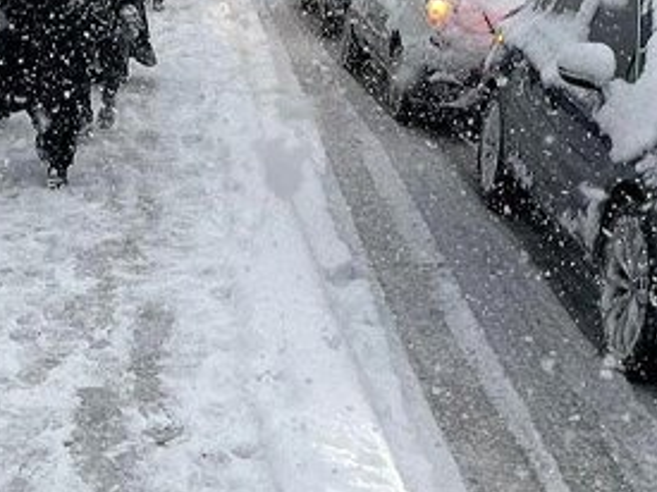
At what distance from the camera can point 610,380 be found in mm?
5231

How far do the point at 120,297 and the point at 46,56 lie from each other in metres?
2.12

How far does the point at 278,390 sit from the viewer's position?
15.4 ft

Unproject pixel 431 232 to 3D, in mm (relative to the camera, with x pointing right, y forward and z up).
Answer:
(538, 7160, 70)

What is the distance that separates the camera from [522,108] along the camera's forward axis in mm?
7141

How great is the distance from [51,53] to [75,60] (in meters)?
0.14

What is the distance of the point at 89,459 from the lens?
4.11 meters

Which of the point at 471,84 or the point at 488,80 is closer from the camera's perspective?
the point at 488,80

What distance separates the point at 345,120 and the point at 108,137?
6.50 feet

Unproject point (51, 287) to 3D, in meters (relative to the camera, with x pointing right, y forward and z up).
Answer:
(-1.20, 5.71, -0.18)

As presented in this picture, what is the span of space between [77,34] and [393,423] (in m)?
3.56

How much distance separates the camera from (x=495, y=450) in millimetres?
4504

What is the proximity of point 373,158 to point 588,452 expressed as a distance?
14.6 ft

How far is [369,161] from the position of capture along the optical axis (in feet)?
28.6

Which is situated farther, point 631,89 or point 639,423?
point 631,89

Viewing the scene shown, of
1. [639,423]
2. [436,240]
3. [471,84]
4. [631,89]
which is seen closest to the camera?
[639,423]

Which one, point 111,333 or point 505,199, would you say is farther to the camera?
point 505,199

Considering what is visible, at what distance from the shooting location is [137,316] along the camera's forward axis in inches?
213

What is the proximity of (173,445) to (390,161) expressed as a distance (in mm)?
4759

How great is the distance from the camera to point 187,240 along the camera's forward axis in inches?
258

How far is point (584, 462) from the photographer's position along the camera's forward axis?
176 inches

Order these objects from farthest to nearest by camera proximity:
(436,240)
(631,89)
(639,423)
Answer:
(436,240)
(631,89)
(639,423)

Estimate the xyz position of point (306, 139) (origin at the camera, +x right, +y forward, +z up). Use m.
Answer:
(-0.15, 9.19, 0.73)
